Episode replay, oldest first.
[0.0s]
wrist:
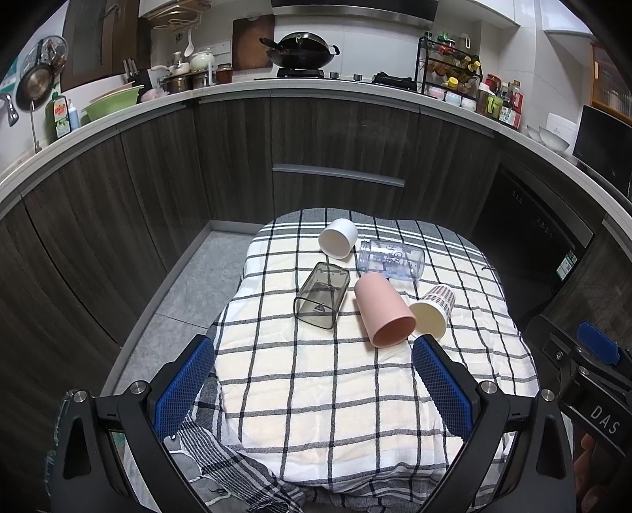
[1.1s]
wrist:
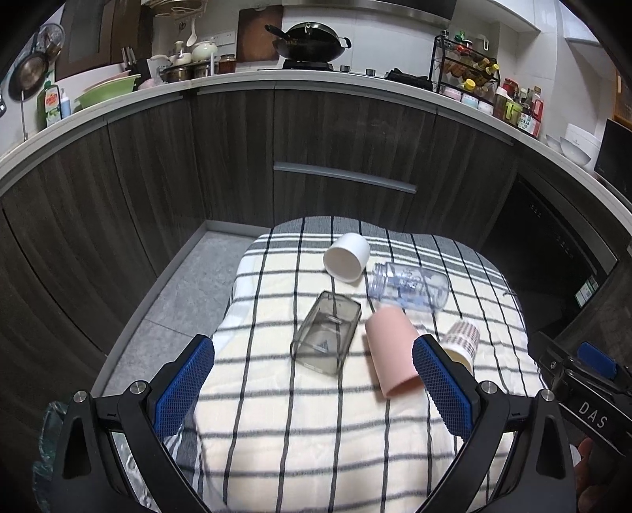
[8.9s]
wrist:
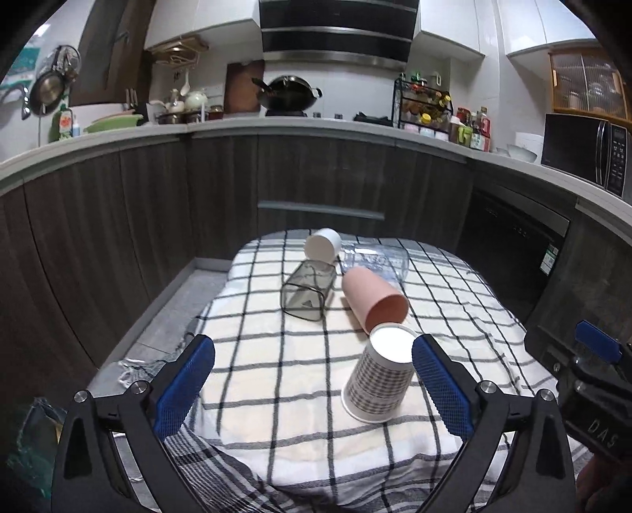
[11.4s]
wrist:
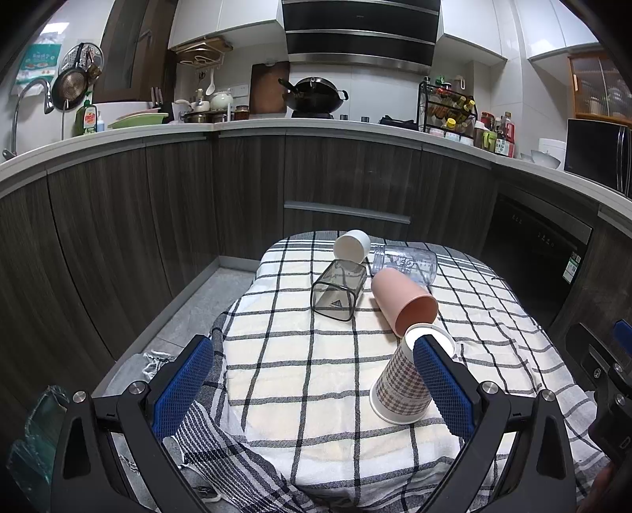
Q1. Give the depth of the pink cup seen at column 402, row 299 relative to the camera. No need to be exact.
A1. ~31 cm

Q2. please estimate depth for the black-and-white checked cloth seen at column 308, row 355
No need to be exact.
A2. ~29 cm

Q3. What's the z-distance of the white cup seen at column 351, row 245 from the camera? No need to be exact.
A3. ~48 cm

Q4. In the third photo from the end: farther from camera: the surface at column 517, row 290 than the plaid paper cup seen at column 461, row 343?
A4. yep

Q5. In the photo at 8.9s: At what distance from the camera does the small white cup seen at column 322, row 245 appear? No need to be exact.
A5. ~49 cm

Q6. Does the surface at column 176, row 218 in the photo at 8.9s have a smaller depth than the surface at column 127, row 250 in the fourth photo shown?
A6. nope

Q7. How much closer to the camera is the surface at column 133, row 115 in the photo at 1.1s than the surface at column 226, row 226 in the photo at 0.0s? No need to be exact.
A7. 82 cm

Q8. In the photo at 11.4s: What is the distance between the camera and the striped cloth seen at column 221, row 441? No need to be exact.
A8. ~16 cm

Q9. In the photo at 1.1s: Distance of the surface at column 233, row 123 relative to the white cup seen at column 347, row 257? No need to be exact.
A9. ~83 cm

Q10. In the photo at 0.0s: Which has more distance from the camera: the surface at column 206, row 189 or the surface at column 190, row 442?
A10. the surface at column 206, row 189

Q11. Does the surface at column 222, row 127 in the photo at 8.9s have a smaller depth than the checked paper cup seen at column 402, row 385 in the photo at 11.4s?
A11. nope

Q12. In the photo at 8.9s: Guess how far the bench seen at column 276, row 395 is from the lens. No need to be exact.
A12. ~24 cm

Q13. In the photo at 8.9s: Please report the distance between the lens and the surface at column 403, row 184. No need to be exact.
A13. ~100 cm

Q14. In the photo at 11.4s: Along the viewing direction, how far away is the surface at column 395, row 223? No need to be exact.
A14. ~107 cm

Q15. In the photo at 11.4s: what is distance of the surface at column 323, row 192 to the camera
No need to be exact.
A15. ~107 cm

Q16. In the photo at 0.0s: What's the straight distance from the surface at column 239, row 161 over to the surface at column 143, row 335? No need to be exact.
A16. ~91 cm

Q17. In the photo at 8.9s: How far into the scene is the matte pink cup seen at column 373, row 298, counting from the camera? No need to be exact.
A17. ~32 cm

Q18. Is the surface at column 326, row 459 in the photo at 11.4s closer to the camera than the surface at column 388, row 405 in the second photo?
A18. yep

